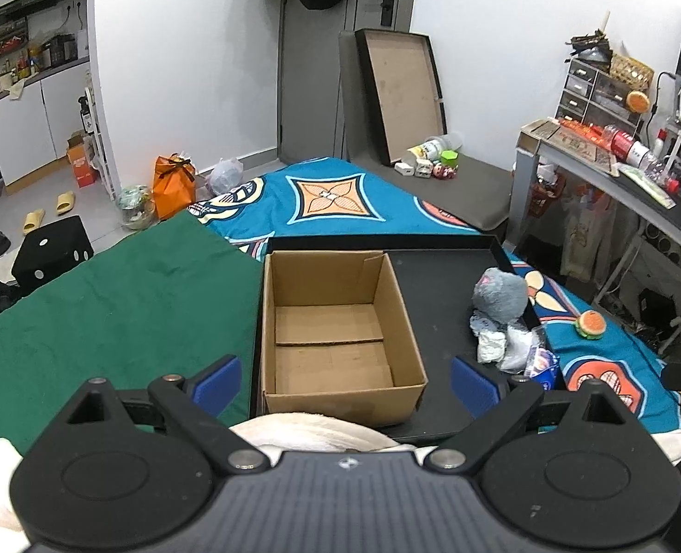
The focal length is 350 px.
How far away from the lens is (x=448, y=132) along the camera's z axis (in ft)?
3.593

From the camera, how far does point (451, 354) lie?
17.52 inches

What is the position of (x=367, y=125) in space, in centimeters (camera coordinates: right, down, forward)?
(7.4, -42.5, 90.1)

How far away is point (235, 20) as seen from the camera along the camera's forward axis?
3.958ft

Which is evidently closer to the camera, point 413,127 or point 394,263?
point 394,263

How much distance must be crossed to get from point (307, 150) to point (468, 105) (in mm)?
929

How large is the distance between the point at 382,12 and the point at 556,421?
1385mm

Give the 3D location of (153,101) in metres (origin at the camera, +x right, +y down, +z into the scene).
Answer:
(-0.812, -0.756, 1.192)

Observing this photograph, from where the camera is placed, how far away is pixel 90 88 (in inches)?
43.88

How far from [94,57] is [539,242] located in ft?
5.941

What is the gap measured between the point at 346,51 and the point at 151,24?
92.5 centimetres

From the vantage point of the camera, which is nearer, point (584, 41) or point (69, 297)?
point (69, 297)

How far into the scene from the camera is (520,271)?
22.44 inches

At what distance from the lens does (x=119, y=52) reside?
94.6 centimetres

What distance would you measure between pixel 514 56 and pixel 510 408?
1110mm

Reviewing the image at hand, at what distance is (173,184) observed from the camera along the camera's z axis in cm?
129.4

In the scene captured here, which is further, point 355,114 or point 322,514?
point 355,114

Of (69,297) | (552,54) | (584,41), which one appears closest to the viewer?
(69,297)

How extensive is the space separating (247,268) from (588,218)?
83.1 cm

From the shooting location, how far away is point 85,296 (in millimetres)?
477

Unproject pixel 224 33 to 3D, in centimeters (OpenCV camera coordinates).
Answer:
(-53.5, -110.6, 121.9)

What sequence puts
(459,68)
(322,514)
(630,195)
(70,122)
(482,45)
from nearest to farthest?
1. (322,514)
2. (630,195)
3. (482,45)
4. (459,68)
5. (70,122)

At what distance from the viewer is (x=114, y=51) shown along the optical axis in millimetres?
926
